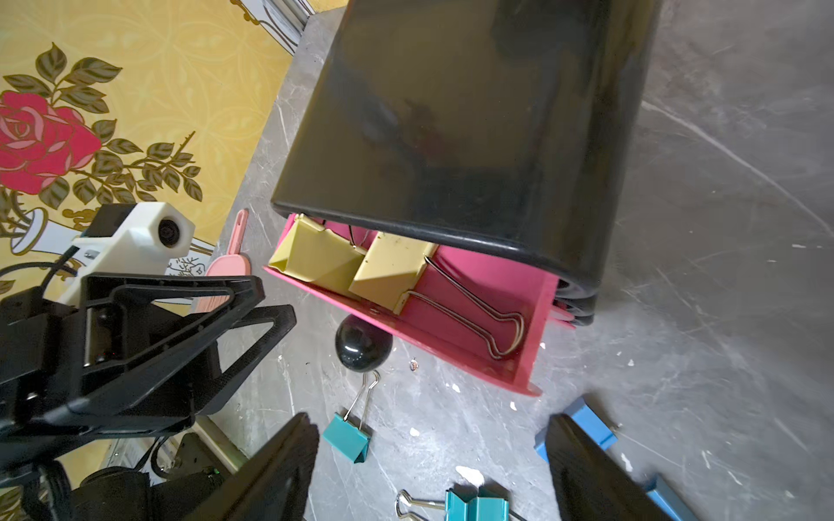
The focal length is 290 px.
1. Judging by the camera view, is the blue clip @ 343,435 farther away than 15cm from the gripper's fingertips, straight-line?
yes
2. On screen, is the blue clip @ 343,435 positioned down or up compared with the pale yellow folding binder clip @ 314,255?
down
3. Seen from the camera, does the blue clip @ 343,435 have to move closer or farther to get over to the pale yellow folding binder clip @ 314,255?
closer
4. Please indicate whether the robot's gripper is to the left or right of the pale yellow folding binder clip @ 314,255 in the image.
right
